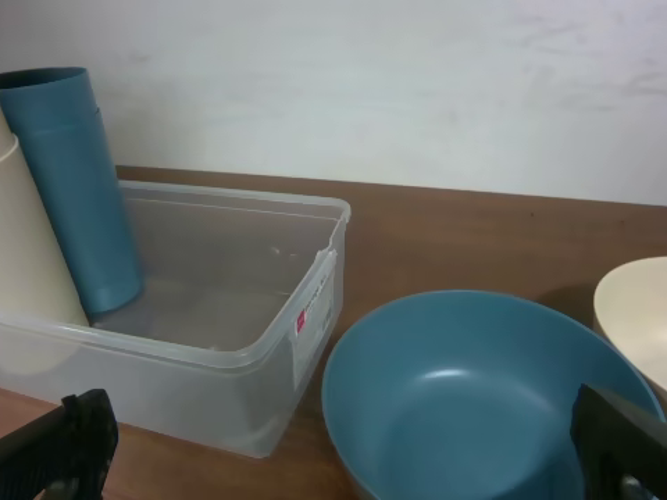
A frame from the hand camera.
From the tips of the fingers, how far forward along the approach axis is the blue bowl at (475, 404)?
~15.4 cm.
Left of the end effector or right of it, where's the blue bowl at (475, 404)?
Right.
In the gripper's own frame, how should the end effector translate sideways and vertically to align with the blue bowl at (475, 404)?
Right 9.3 cm; down 14.4 cm.
